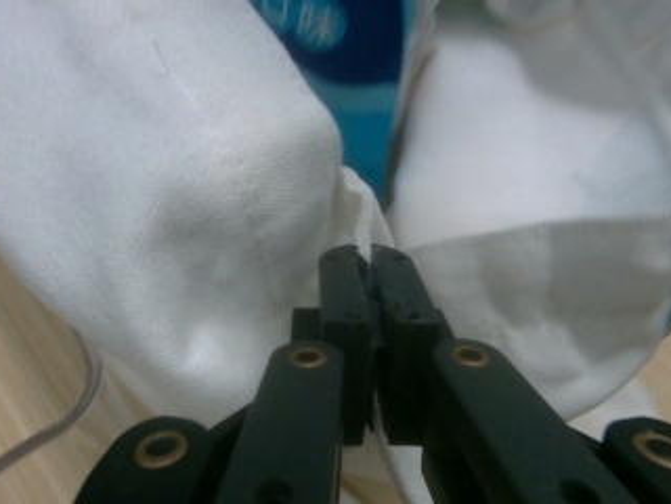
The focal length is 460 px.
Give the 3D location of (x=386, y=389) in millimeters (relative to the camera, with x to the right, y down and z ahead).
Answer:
(9, 24, 79)

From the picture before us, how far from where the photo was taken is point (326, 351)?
0.071 metres

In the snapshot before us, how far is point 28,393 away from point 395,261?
14.5 cm

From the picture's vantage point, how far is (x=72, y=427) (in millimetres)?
154

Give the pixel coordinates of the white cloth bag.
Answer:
(168, 190)

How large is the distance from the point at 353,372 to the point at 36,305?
158mm

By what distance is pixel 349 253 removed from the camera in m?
0.106

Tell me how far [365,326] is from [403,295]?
0.45 inches

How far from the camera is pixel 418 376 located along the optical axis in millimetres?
77

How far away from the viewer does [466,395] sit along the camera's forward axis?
62mm

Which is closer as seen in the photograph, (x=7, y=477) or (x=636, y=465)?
(x=636, y=465)

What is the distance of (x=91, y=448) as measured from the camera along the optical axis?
15.1 centimetres

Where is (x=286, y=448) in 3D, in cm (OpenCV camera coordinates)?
(-0.6, 2.3, 5.2)

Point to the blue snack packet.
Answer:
(368, 95)

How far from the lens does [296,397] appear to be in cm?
6.1

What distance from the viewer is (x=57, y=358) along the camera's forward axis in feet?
0.547

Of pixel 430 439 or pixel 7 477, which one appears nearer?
pixel 430 439

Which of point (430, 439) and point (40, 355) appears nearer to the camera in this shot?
point (430, 439)

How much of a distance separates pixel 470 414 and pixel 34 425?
0.158 meters
